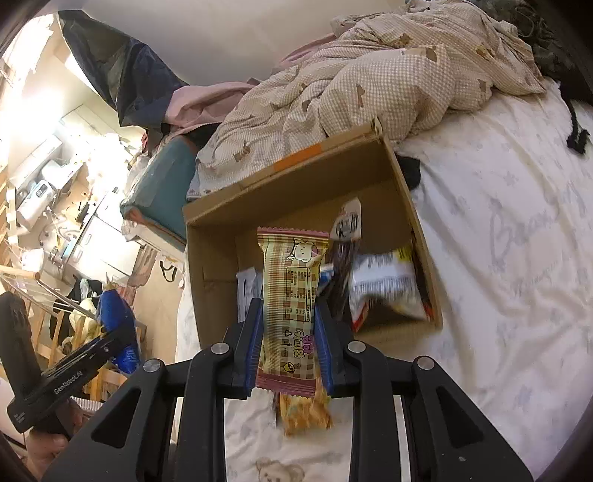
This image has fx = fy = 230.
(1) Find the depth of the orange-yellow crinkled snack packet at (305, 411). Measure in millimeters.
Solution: approximately 189 millimeters
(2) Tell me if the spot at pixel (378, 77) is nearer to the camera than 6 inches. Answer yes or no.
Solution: no
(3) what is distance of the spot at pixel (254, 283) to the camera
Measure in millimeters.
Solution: approximately 323 millimeters
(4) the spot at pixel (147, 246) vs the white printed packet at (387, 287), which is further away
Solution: the spot at pixel (147, 246)
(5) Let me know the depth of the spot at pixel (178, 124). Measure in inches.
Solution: approximately 31.4 inches
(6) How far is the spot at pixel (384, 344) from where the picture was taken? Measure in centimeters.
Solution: approximately 23.3 centimeters
